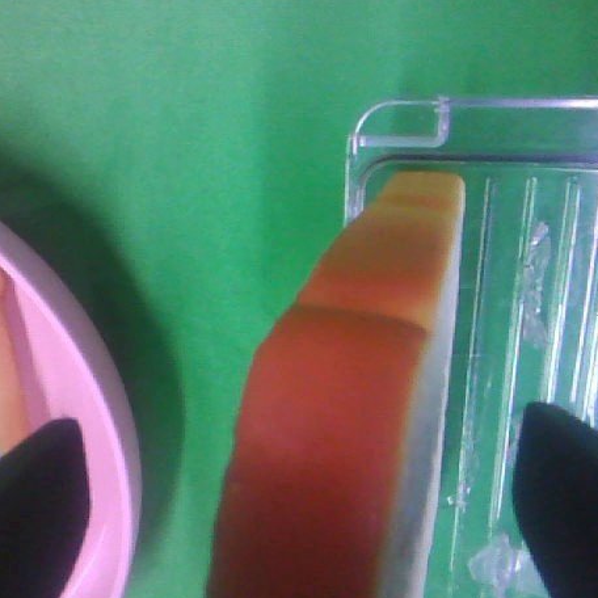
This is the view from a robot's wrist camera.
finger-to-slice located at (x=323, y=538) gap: 0.048 meters
